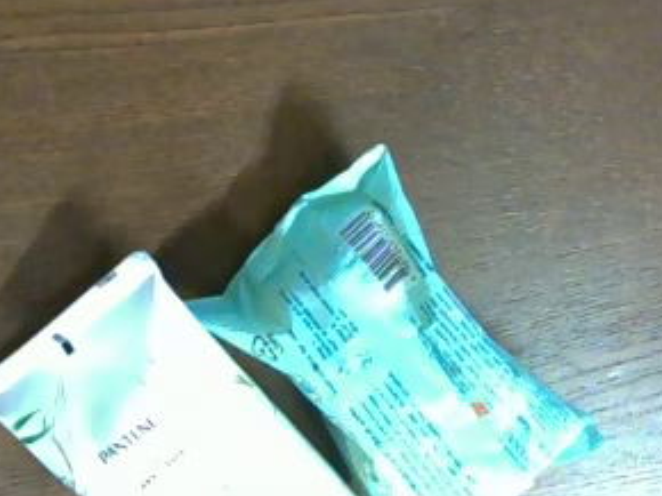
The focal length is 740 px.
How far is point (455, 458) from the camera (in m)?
0.221
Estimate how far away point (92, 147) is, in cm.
23.1
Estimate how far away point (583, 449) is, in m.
0.243
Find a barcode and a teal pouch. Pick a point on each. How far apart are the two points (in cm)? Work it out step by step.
Barcode: at (368, 236), depth ≈ 22.0 cm
Teal pouch: at (336, 307), depth ≈ 21.5 cm
Gap in the image plane ≈ 2.2 cm
Depth gap = 22.0 - 21.5 = 0.5 cm
Distance = sqrt(gap in the image plane^2 + depth gap^2) = sqrt(2.2^2 + 0.5^2) = 2.3 cm
